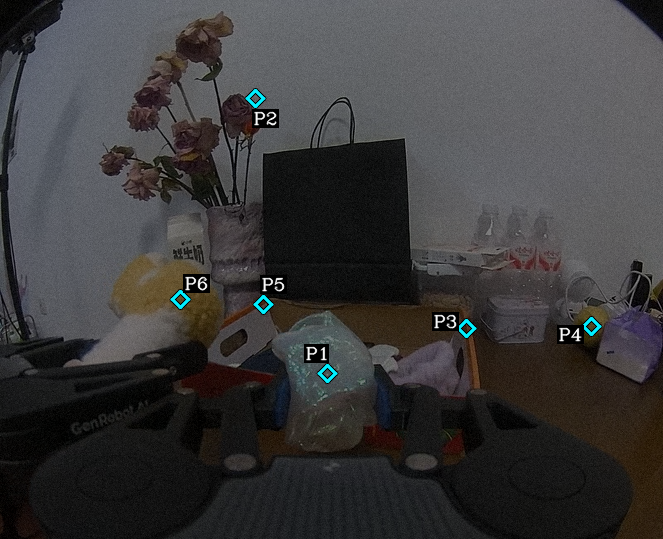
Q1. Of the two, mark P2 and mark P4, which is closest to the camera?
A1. Mark P4

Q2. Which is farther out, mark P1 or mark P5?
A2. Mark P5

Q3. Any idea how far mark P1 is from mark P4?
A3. 482 mm

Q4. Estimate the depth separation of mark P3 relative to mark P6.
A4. 189 mm

